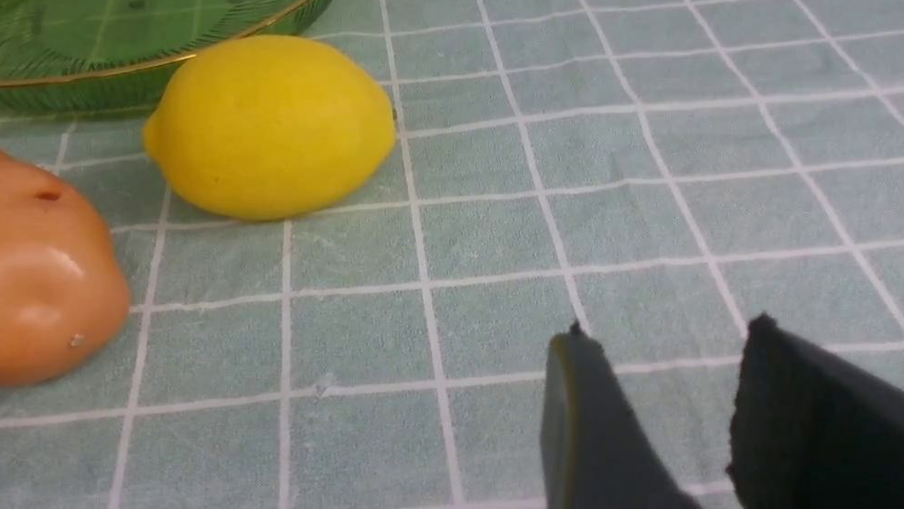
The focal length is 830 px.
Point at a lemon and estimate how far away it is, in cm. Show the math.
Position in the image: (271, 124)
Edges: (148, 154), (390, 100)
Size in the image = sqrt((390 - 148)^2 + (154 - 100)^2) = 248 px
True size ≈ 9.0 cm
Distance from the camera = focal length * true size / size in the image = 830 * 9.0 / 248 = 30.1 cm
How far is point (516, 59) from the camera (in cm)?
37.8
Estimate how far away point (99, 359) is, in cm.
27.3
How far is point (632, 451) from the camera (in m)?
0.081
